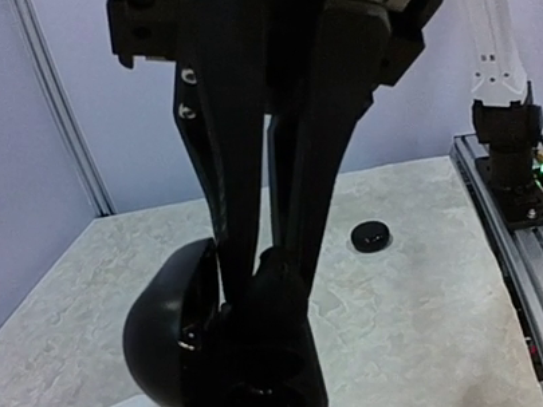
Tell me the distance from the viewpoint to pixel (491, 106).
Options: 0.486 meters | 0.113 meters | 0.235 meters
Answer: 0.486 meters
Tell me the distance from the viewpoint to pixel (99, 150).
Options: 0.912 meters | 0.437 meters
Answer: 0.912 meters
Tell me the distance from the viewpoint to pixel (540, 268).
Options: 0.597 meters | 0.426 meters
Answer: 0.426 meters
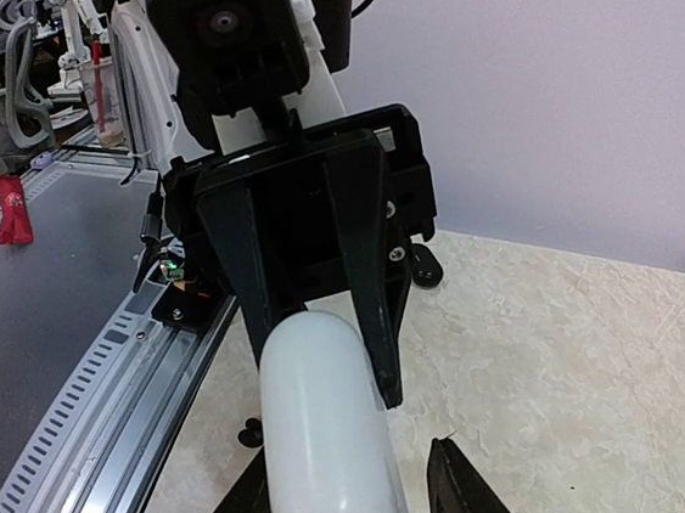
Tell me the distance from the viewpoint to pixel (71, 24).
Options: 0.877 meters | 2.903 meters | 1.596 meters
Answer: 0.877 meters
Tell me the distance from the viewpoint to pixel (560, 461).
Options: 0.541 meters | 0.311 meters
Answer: 0.311 meters
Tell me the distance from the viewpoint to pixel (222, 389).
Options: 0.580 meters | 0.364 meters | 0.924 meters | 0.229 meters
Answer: 0.364 meters
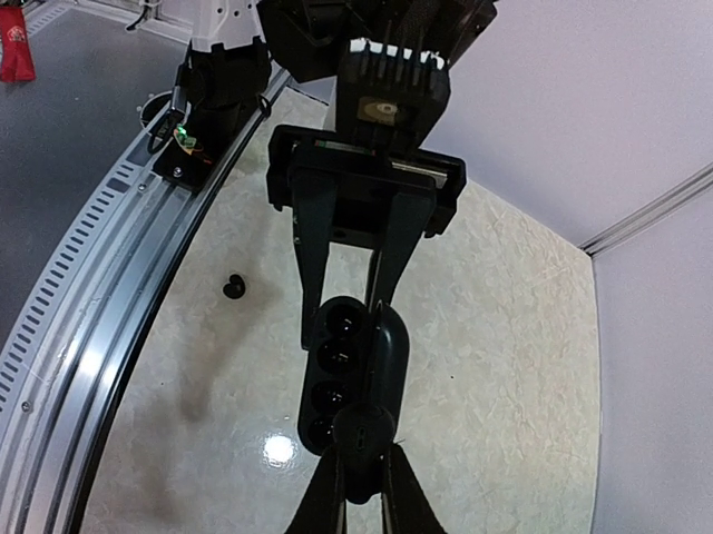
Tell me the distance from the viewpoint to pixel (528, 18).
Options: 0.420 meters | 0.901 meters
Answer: 0.420 meters
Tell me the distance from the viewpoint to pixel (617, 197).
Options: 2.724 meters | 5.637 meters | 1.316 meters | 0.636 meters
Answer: 0.636 meters
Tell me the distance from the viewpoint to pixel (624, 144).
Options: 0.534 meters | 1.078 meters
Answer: 0.534 meters
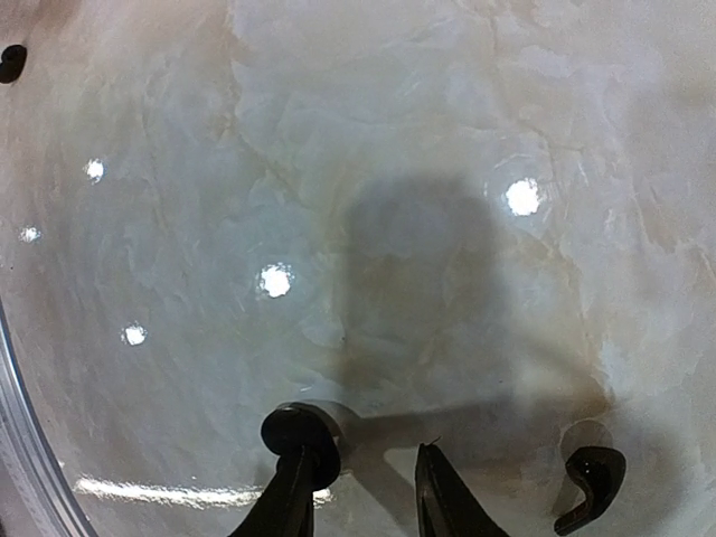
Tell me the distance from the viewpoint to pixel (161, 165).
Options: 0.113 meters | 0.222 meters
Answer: 0.113 meters
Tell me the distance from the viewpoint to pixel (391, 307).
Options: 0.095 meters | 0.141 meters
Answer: 0.095 meters
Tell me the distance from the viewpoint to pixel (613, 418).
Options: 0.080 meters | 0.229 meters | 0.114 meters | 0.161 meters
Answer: 0.080 meters
